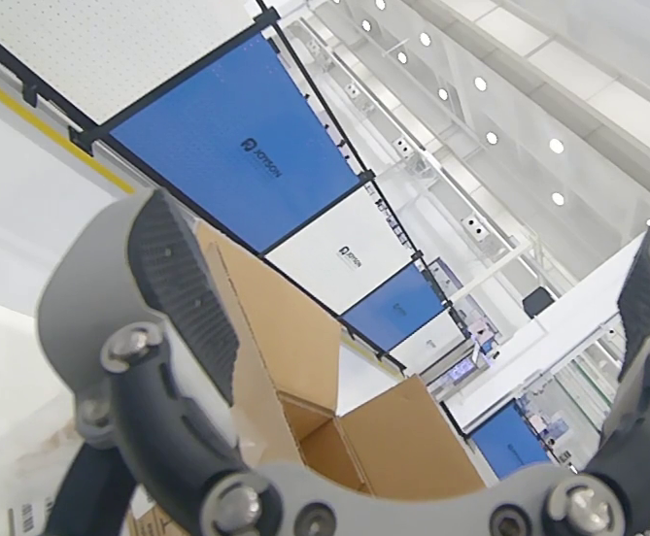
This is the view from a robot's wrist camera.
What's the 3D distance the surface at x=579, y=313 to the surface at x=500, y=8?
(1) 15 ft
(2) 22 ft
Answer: 2
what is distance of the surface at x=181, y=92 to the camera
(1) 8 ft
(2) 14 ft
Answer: 1
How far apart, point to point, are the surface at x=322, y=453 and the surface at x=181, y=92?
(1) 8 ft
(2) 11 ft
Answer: 1
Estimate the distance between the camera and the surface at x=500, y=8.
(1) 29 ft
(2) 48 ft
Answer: 1
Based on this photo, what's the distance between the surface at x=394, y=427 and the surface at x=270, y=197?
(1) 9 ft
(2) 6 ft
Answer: 1
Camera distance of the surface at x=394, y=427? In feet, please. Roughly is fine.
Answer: 2 ft.
